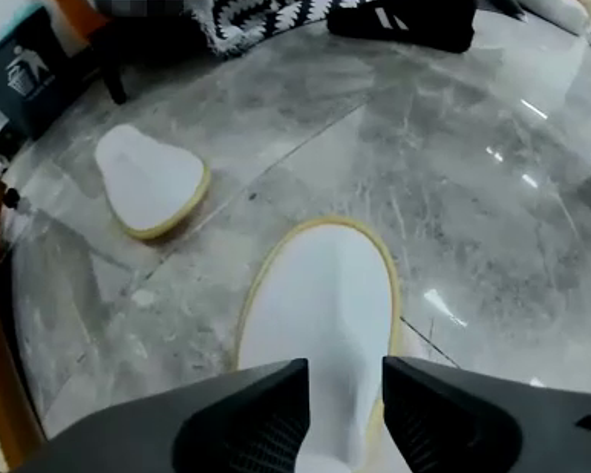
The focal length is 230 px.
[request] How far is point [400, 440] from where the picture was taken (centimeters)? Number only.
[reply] 6.7
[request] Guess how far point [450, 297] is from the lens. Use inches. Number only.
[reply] 5.6
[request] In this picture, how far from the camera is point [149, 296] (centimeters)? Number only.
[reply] 18.8
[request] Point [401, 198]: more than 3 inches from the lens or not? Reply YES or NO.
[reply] YES
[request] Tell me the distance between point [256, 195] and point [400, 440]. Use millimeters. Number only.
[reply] 203
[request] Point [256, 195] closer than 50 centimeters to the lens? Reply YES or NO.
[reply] YES
